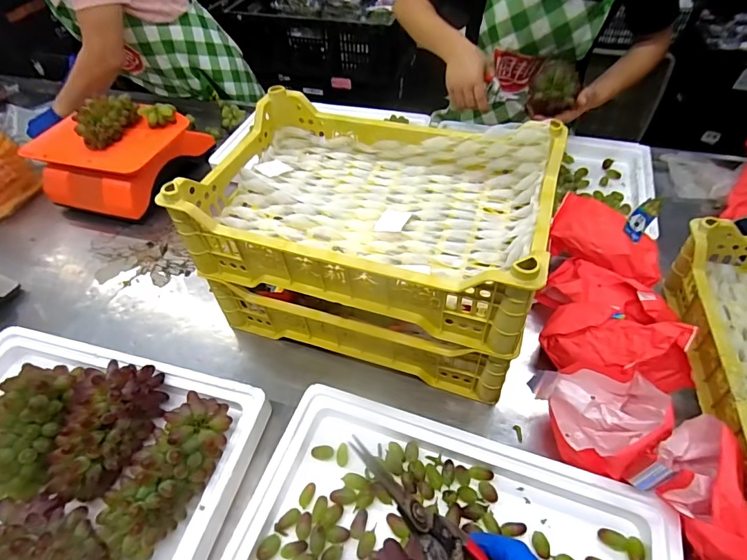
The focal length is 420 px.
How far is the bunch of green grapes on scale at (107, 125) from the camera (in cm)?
85.4
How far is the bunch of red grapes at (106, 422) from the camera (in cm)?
52.3
